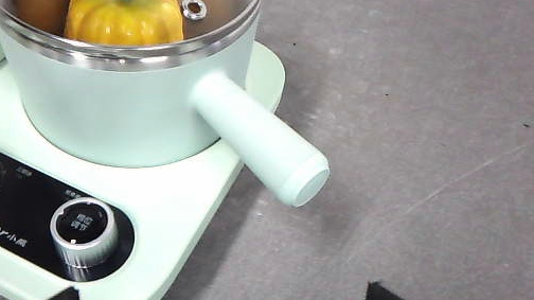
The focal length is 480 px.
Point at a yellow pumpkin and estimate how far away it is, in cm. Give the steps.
Position in the image: (125, 11)
Edge pixels: (68, 10), (180, 10)
Size in pixels = 180 - 68 = 112 px
Actual size ≈ 7.3 cm
Depth = focal length · actual size / size in pixels = 480 · 7.3 / 112 = 31.3 cm
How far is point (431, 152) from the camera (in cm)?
40.7
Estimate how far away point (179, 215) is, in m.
0.283
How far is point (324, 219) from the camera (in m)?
0.357
